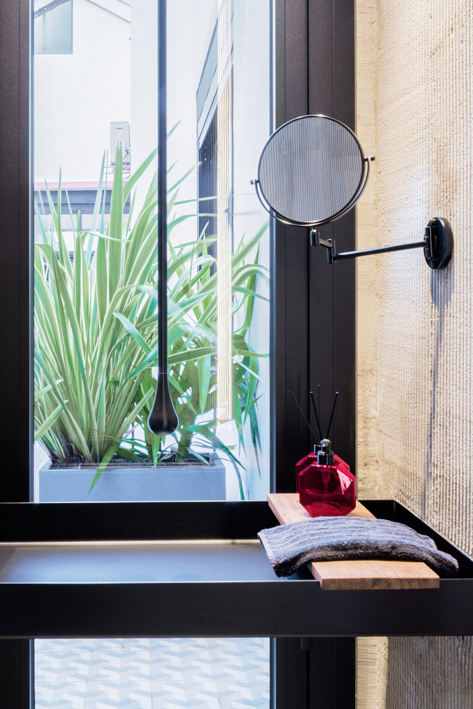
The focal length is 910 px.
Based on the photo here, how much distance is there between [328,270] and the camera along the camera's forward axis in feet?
6.33

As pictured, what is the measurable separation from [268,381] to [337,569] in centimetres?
70

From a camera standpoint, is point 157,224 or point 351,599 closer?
point 351,599

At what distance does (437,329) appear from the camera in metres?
1.56

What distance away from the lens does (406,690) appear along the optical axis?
177cm

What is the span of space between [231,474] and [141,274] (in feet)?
1.51

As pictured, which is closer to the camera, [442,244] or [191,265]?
[442,244]

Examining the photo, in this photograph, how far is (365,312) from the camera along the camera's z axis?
1.95 m

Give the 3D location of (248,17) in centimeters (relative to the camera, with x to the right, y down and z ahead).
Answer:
(2, -72, 194)

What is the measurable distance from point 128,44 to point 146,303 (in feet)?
1.80

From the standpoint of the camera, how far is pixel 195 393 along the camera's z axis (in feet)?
6.27

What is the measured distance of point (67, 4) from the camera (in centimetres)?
188

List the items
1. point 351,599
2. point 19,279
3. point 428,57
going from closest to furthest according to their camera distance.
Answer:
point 351,599, point 428,57, point 19,279

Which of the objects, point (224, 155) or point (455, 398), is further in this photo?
point (224, 155)

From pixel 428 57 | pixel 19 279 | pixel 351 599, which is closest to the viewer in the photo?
pixel 351 599

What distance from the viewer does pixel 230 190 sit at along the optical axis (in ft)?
6.36

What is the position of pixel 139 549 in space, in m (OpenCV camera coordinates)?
(-0.18, 0.35, 1.67)

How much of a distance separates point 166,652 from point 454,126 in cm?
120

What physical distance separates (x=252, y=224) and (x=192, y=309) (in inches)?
8.7

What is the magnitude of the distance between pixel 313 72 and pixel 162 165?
0.49m

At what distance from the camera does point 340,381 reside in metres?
1.95

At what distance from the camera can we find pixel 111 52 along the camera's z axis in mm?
1897

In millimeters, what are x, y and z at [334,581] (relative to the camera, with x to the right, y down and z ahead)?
(131, 310, 1286)
